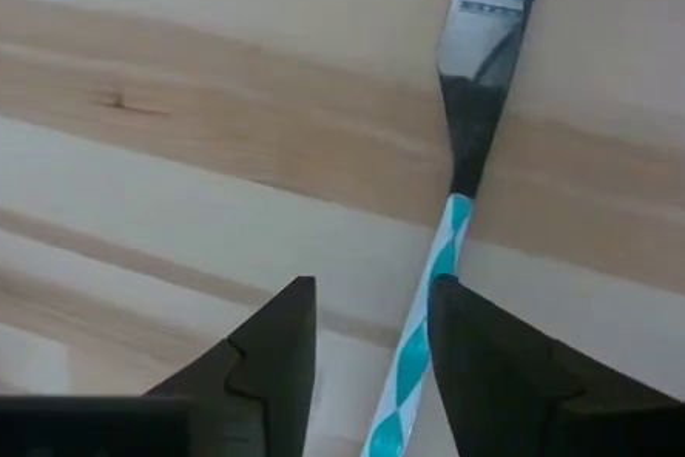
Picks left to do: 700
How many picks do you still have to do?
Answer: I have 700 picks left to do.
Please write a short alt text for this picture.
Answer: A robot gripper above a metal utensil with a patterned handle on a wooden surface.
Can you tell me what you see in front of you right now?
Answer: I see a metal utensil with a teal and white patterned handle lying on a striped wooden surface, with my two dark gripper fingers at the bottom of the view.
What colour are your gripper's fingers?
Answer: Black or dark grey
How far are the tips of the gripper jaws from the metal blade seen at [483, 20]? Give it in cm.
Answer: 7cm
